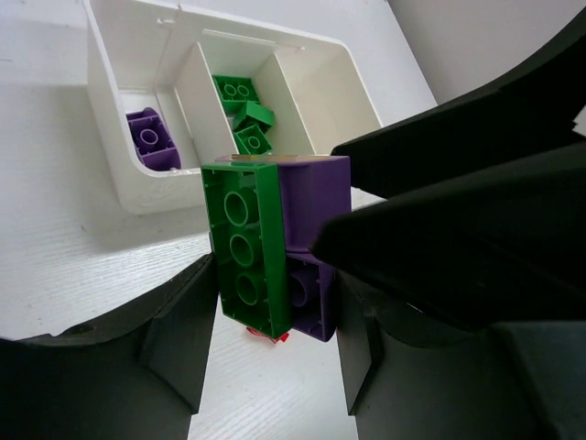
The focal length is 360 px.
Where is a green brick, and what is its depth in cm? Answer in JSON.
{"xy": [243, 196], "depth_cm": 12.1}
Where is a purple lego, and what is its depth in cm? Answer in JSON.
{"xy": [309, 277], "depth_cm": 12.8}
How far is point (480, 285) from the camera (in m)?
0.087
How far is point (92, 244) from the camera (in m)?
0.268
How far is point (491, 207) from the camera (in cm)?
7.9
